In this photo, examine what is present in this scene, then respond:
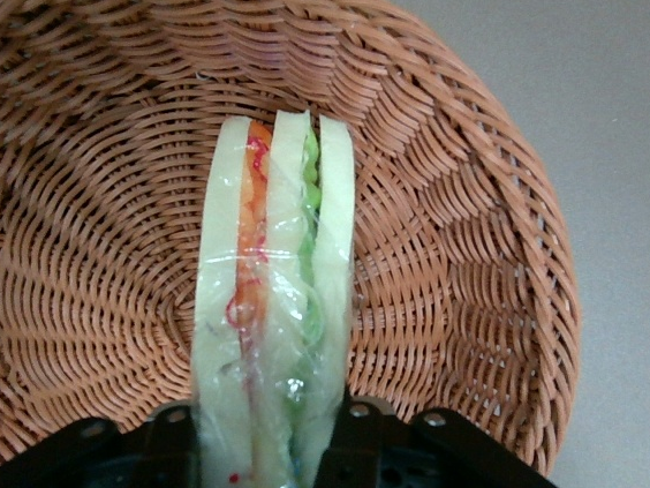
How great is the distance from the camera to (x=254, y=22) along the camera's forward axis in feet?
0.490

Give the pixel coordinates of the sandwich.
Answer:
(272,313)

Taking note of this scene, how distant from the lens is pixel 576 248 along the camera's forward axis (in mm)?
214

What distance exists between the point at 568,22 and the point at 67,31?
0.202 m

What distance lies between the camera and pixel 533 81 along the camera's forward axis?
19.7cm

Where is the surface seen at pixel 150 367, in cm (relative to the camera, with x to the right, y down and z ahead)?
(-8.4, 5.9, 21.7)

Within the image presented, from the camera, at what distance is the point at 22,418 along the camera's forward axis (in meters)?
0.225

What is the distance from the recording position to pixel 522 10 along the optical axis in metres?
0.191

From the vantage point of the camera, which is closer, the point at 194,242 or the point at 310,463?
the point at 310,463

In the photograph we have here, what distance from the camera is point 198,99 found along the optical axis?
0.624ft

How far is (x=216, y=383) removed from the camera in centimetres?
11.7

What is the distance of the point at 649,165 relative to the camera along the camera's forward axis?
20.4 cm

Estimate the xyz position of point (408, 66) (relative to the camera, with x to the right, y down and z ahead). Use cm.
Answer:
(2.7, -5.7, 14.1)

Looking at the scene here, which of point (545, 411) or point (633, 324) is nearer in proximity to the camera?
point (545, 411)

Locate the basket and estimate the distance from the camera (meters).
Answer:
(83,185), 0.200 meters

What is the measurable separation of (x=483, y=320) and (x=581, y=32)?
134 millimetres

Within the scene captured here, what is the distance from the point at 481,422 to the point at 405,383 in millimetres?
38

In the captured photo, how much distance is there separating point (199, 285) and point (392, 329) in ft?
0.347

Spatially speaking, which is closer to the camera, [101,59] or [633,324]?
[101,59]
